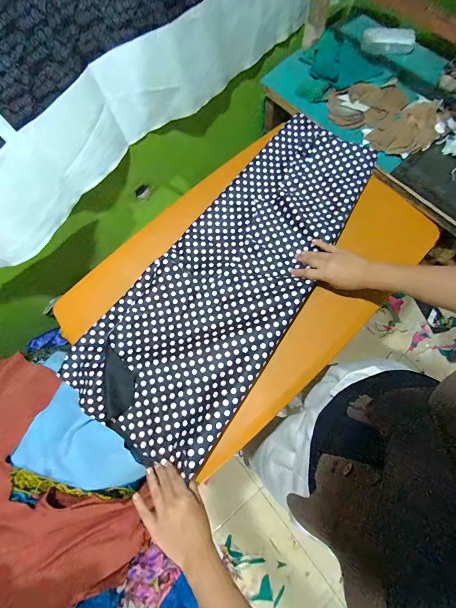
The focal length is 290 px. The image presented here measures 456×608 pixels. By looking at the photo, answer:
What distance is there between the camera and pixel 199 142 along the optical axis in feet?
3.332

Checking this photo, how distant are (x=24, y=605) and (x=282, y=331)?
1.046 m

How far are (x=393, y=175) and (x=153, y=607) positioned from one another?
151.5 centimetres

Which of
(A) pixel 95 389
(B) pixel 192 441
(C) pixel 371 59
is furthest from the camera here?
(C) pixel 371 59

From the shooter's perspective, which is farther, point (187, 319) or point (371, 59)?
point (371, 59)

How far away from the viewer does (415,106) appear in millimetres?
772

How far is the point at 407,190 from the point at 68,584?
1.452 meters

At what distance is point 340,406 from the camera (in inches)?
17.48

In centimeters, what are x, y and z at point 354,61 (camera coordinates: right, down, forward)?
(38.5, -73.7, 85.5)

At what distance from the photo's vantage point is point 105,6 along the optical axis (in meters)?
0.553

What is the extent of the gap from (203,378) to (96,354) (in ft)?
0.716

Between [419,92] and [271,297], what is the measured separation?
0.806 m

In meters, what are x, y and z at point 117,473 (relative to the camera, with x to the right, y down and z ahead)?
(-0.260, 0.399, 0.695)

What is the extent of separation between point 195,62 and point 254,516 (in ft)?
4.898

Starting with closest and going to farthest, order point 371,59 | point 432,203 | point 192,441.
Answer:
1. point 192,441
2. point 432,203
3. point 371,59

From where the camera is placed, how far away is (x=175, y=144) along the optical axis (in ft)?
3.164

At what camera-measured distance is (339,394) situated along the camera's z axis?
452 mm

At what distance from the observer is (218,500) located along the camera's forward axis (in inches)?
43.61

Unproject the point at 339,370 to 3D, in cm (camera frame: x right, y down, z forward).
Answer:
(22.0, 13.0, 57.6)

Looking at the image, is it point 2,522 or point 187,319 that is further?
point 2,522

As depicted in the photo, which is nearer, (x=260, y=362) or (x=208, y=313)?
(x=260, y=362)

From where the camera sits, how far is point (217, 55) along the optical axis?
0.779 m

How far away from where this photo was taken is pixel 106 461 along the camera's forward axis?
687 millimetres
